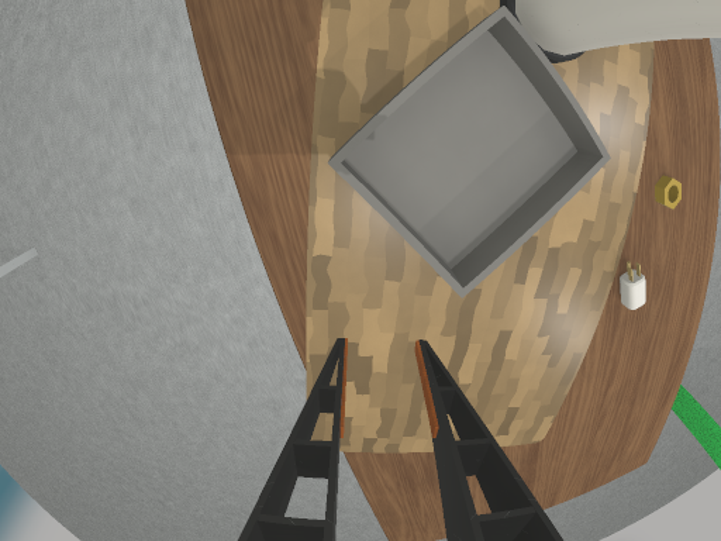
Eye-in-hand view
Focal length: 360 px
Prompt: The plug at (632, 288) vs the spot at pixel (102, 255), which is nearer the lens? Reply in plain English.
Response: the plug at (632, 288)

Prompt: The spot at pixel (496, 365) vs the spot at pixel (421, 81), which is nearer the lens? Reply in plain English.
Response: the spot at pixel (421, 81)

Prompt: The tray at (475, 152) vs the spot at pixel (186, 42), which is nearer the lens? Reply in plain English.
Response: the tray at (475, 152)

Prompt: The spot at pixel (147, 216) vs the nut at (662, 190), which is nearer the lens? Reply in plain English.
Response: the nut at (662, 190)

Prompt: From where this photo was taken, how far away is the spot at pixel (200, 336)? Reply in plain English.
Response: It's roughly 53.9 inches from the lens.

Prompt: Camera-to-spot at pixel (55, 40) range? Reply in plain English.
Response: 33.4 inches.

